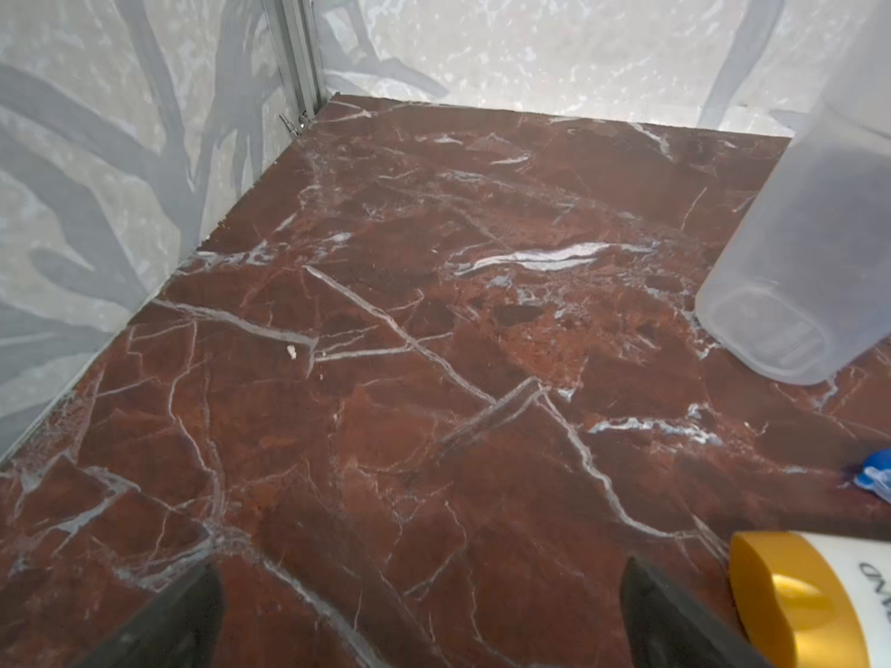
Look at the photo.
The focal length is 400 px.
Input: So is the gold cap at [791, 600] left of the fingers, or right of them? Reply in plain English.
Output: From the hand's current position, the gold cap at [791, 600] is to the right.
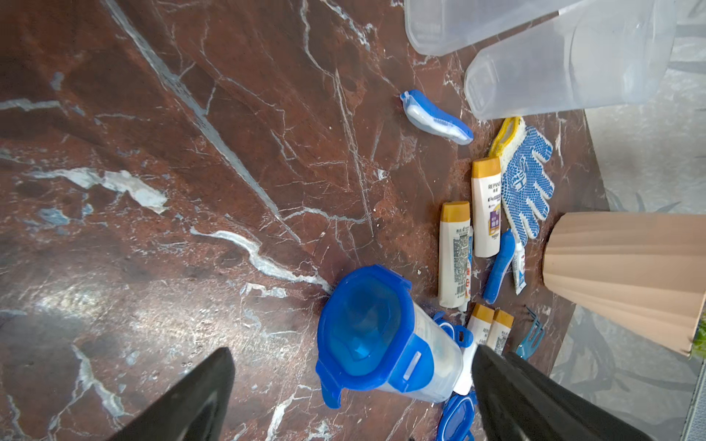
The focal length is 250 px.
Input: So is the blue lid at [373, 352] left of the fingers, or right of them? Reply in plain English.
Output: From the hand's current position, the blue lid at [373, 352] is to the right.
